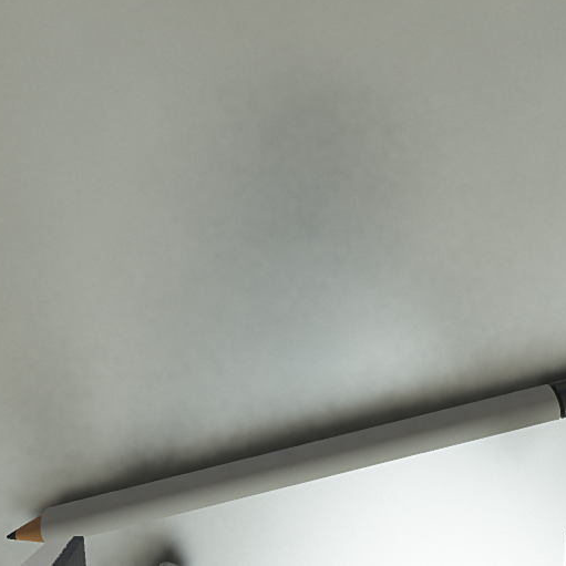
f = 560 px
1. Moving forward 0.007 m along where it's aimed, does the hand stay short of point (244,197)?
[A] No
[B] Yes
[B]
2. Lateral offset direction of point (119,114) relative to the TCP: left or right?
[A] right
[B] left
[B]
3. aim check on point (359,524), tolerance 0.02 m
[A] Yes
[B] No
[A]
